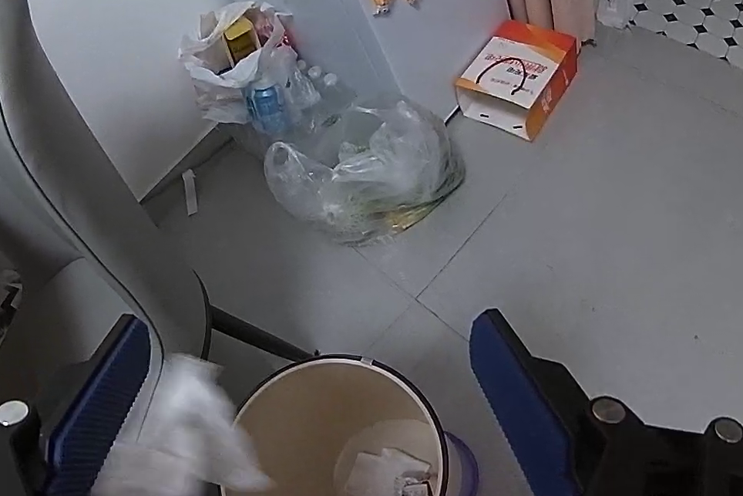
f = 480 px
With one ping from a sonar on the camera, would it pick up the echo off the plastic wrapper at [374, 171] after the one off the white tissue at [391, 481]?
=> yes
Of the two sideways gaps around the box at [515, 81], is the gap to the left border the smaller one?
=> no
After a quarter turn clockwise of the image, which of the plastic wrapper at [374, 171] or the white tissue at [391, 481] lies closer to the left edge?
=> the white tissue
